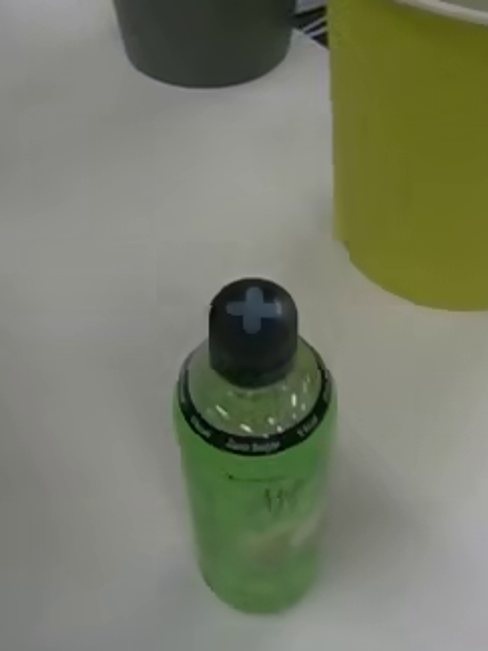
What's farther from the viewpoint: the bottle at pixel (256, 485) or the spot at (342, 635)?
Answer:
the spot at (342, 635)
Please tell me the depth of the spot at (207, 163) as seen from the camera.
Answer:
around 61.4 centimeters
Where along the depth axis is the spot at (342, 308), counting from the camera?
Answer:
around 52.4 centimeters
